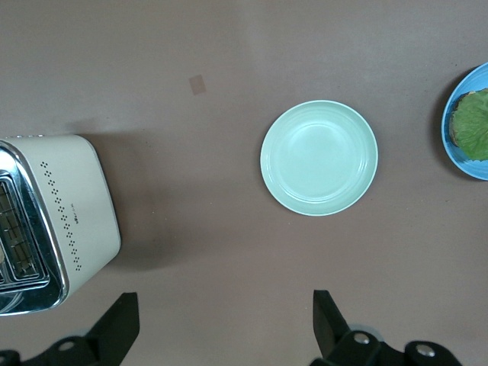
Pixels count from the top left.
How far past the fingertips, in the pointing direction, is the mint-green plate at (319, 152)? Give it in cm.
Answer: Around 36.6 centimeters
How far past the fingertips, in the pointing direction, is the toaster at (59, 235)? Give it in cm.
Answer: Around 24.4 centimeters
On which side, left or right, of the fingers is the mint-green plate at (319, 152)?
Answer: Right
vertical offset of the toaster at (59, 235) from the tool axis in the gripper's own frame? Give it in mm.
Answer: 29 millimeters down
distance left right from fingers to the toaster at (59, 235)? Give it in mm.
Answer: 251 millimeters to the left
